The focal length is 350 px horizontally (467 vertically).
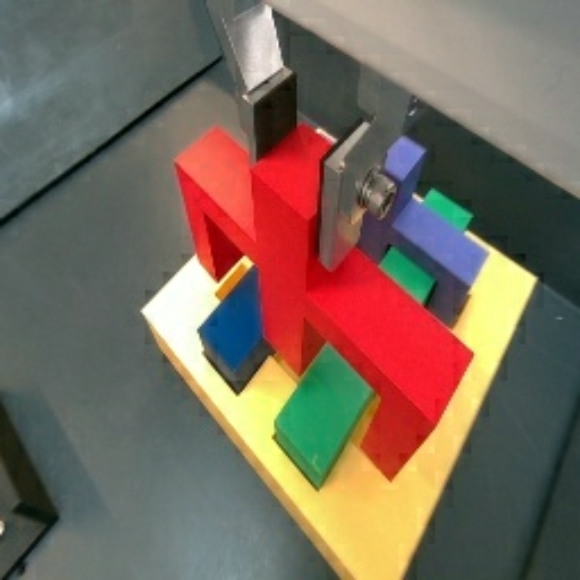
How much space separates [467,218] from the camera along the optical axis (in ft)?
0.93

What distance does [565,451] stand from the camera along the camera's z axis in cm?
27.6

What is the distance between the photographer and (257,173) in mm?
136

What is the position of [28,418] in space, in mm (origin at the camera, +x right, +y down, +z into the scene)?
(-221, 83, 303)

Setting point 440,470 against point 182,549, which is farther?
point 182,549

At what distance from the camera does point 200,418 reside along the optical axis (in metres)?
0.30

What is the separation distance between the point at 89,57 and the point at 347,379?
17.45 inches

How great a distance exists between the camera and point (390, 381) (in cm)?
13.7

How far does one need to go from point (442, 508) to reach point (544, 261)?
0.21 m

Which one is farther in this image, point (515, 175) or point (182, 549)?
point (515, 175)

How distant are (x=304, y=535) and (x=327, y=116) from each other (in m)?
0.35

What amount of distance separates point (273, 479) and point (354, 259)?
0.433 feet

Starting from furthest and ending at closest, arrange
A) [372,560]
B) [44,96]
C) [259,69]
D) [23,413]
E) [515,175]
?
1. [44,96]
2. [515,175]
3. [23,413]
4. [372,560]
5. [259,69]

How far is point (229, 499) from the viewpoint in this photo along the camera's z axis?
0.893 ft

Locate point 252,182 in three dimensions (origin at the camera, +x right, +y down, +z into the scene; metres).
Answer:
(-0.012, -0.032, 0.141)

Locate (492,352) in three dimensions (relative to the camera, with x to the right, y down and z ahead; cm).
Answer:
(15.6, 3.5, 26.1)

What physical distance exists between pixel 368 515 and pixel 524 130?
199 millimetres

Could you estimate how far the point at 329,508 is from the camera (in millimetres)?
218

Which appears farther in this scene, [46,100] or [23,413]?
[46,100]

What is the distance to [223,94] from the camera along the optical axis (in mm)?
497

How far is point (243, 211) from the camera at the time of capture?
174 mm

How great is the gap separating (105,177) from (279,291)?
35.3 cm

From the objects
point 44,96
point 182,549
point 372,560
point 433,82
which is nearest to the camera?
point 433,82
